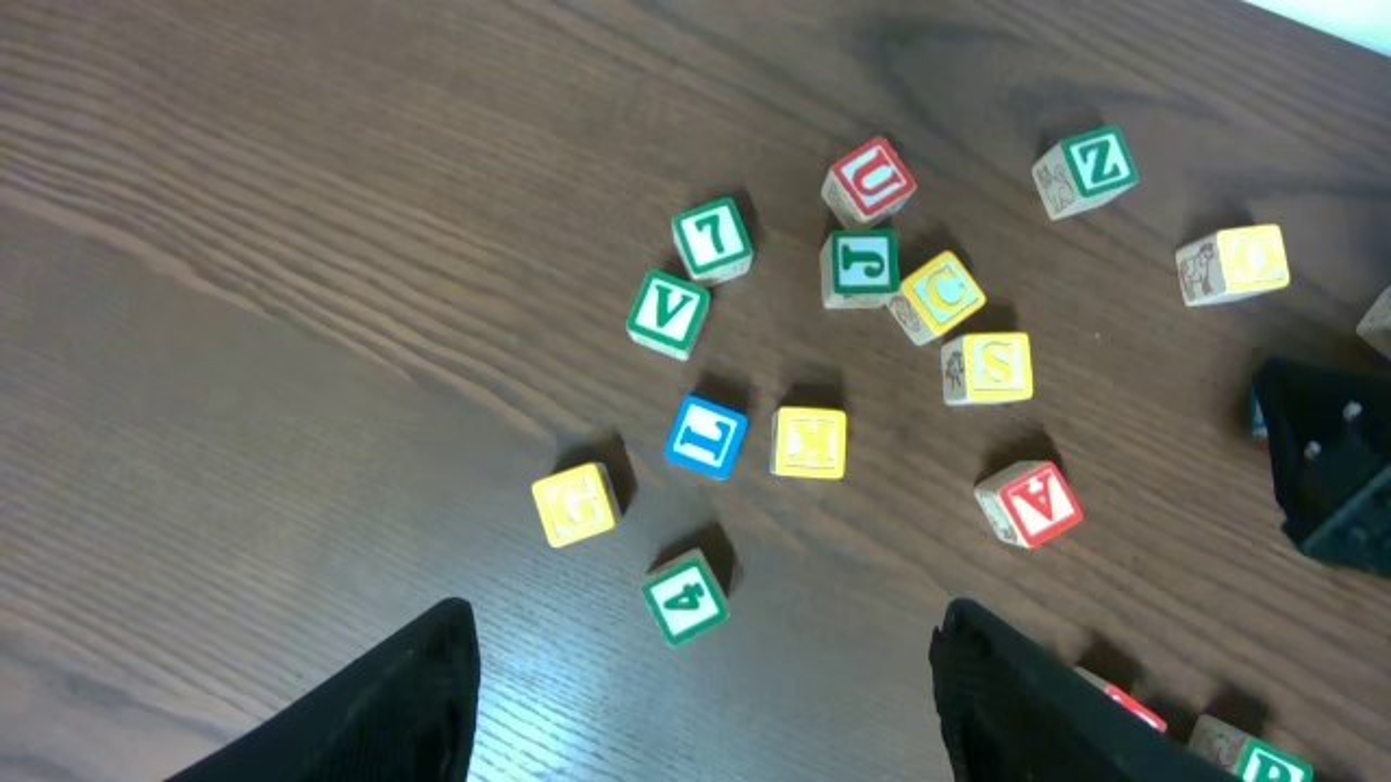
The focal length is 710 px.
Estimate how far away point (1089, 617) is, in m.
0.334
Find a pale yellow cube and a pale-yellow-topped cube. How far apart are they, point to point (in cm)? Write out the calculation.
Pale yellow cube: pixel (987, 366), depth ≈ 31.6 cm
Pale-yellow-topped cube: pixel (577, 502), depth ≈ 31.0 cm
Offset across the image ≈ 19.3 cm
Depth offset = 31.6 - 31.0 = 0.6 cm
Distance = √(offset across the image² + depth offset²) = √(19.3² + 0.6²) = 19.3 cm
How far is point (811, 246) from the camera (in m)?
0.352
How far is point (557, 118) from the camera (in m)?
0.358
